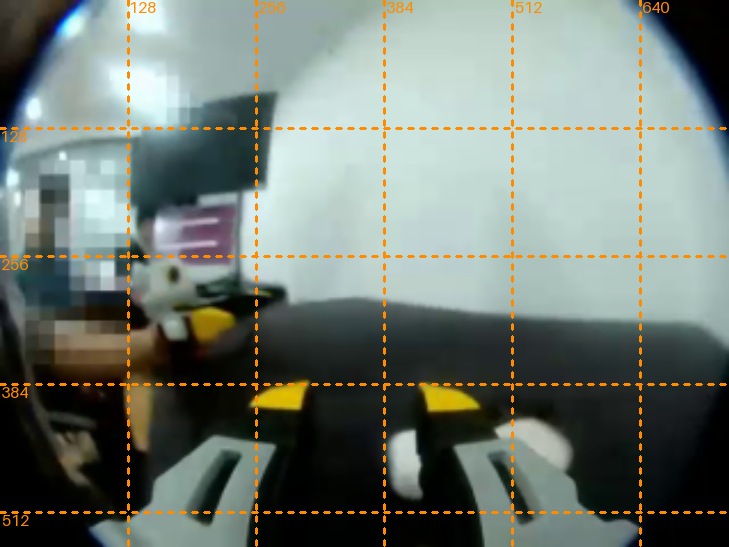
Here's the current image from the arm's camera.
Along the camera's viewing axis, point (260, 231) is 70 inches out.
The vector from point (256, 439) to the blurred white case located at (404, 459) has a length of 5 inches.
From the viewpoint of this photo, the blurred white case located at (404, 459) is 5 inches away.
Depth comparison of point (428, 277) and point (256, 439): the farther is point (428, 277).
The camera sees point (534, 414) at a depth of 6 inches.
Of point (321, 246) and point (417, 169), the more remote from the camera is point (321, 246).
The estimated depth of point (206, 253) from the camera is 27 inches.
